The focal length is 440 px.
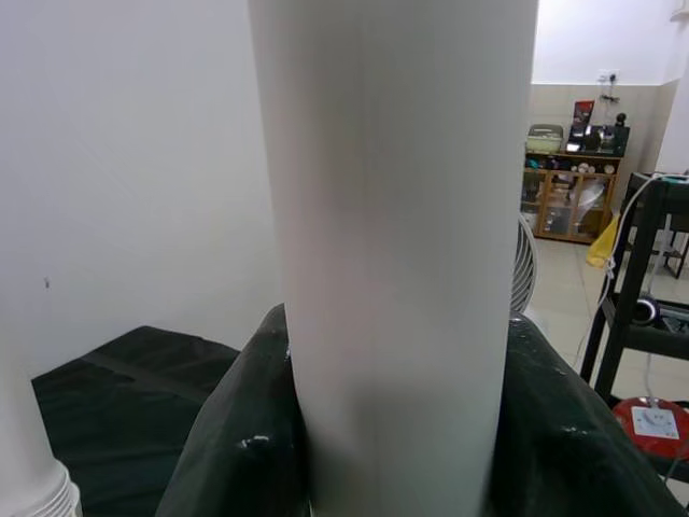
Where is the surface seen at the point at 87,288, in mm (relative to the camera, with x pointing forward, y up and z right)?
(538, -39, -324)

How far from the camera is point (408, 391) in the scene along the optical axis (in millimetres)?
56

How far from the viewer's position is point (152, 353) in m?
0.565

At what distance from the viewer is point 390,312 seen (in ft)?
0.179

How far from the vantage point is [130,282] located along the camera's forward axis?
59.7cm

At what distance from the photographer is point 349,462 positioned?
0.200 feet

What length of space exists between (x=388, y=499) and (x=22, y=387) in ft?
0.987

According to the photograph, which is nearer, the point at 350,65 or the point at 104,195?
the point at 350,65

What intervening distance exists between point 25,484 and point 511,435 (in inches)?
13.51

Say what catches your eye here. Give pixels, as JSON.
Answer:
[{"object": "upright white leg", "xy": [394, 249]}]

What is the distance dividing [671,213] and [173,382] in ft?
2.814

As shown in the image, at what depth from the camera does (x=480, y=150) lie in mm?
57

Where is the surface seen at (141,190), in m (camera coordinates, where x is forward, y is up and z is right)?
(0.588, 0.090, -0.280)

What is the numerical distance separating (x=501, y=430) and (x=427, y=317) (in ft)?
0.076

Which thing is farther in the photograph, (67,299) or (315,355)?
(67,299)

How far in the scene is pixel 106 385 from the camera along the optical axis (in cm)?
50.5

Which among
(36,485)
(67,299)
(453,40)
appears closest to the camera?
(453,40)

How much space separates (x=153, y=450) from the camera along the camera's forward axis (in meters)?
0.412
